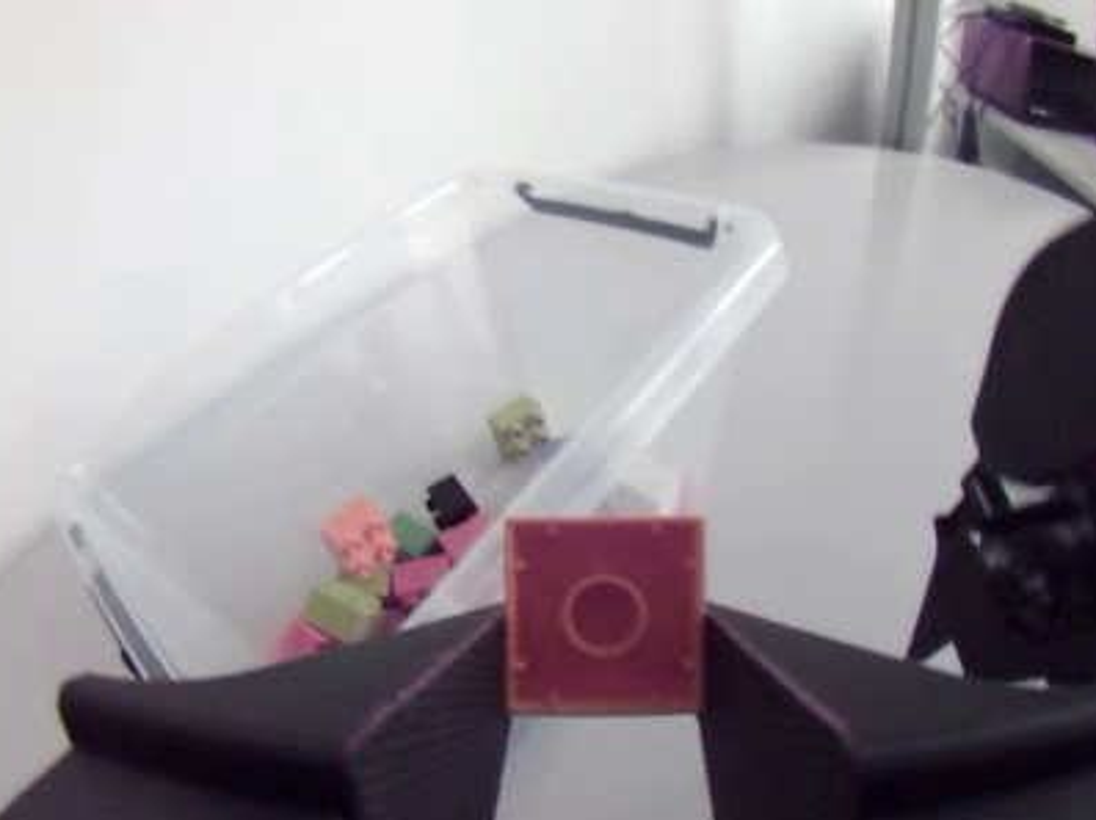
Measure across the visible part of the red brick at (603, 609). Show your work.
Actual size ≈ 3.2 cm
Edge pixels: (603, 517), (603, 713)
Size in the image = 713 − 517 = 196 px
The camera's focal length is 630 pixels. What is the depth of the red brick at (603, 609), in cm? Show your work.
Depth = focal length × actual size ÷ size in the image = 630 × 3.2 ÷ 196 = 10.3 cm
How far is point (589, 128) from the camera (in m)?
0.677
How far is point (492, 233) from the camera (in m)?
0.337
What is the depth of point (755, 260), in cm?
22.8
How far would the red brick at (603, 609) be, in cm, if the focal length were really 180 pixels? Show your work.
Depth = focal length × actual size ÷ size in the image = 180 × 3.2 ÷ 196 = 2.9 cm
